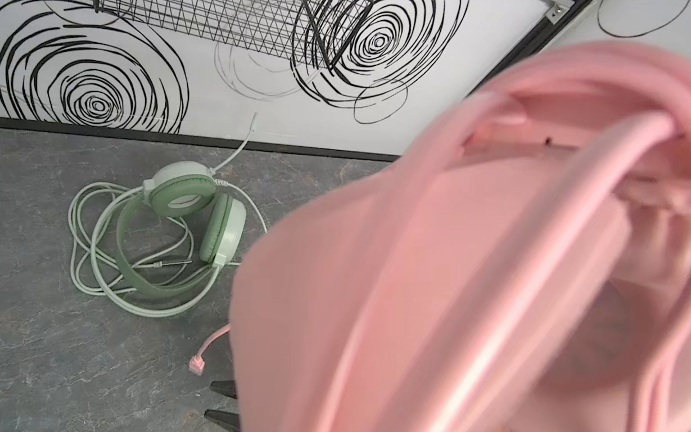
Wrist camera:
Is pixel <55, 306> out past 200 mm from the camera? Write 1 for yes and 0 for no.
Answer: 1
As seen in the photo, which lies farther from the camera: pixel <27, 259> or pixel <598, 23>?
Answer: pixel <598, 23>
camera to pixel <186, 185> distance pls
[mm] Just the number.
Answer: 508
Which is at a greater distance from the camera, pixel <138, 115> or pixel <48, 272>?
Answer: pixel <138, 115>
